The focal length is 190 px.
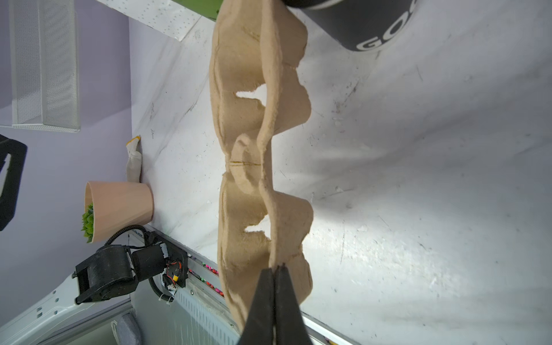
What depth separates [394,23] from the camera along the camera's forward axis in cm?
14.3

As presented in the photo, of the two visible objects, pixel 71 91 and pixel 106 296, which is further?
pixel 71 91

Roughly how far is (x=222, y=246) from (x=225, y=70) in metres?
0.112

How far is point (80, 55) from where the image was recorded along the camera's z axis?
54.7 centimetres

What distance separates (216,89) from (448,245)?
20.5cm

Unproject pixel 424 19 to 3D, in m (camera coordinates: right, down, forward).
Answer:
(0.121, -0.110, 0.154)

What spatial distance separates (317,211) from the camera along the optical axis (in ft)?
0.713

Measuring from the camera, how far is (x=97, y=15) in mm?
576

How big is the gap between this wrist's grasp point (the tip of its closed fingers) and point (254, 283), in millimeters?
36

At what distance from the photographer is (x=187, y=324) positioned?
1.353ft

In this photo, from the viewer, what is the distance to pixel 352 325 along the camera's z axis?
0.196 metres

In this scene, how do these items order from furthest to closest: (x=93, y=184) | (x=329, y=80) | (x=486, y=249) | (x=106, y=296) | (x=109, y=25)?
(x=109, y=25), (x=93, y=184), (x=106, y=296), (x=329, y=80), (x=486, y=249)

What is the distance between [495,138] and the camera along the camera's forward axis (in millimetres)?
132

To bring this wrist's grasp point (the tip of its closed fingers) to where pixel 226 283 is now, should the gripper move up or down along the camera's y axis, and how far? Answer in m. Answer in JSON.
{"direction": "down", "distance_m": 0.019}

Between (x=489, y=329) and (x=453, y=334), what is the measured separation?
2.2cm

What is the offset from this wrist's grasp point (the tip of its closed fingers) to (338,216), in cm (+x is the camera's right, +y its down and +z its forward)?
(7.0, -0.2, 10.8)

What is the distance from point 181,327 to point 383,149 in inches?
20.69

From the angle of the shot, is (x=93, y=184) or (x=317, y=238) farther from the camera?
(x=93, y=184)

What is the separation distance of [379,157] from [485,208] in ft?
0.247

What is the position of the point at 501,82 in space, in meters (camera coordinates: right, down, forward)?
(0.153, -0.053, 0.130)

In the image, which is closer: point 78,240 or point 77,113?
point 77,113

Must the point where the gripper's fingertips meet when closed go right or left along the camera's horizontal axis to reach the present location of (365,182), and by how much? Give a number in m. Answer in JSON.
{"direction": "right", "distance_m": 0.090}

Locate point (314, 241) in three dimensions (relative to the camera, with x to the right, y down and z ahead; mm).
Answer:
(48, 79, 220)

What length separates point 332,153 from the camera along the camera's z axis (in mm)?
205

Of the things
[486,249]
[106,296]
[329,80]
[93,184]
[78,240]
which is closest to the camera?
[486,249]

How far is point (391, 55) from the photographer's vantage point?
0.169 m

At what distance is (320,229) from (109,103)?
0.716 meters
